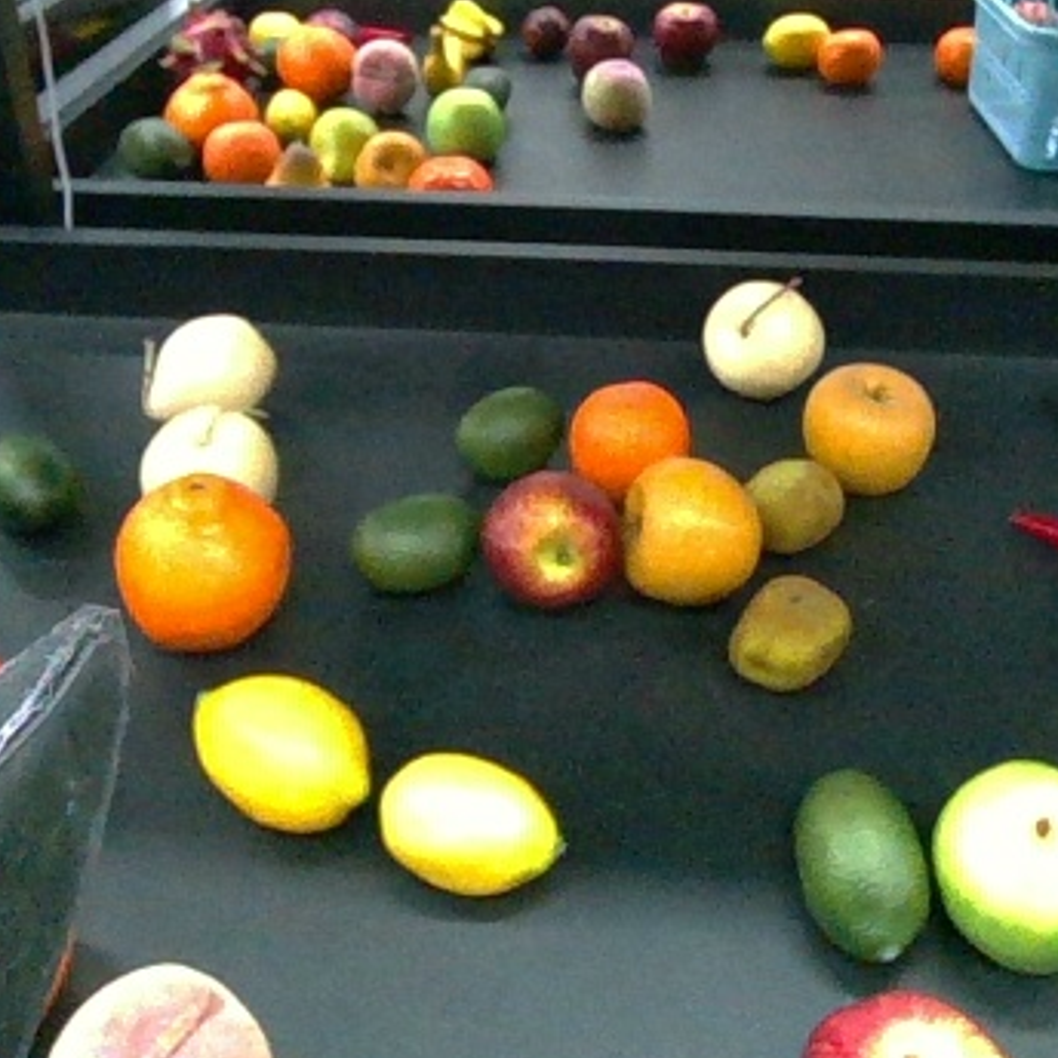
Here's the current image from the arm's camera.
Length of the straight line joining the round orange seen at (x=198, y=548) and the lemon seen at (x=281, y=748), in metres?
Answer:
0.135 metres
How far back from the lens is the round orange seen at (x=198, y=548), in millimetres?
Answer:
661 millimetres
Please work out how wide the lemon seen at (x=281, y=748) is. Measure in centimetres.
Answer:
8.1 centimetres
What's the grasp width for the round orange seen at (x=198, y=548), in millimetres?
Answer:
95 millimetres
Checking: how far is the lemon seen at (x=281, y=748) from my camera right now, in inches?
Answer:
22.6 inches
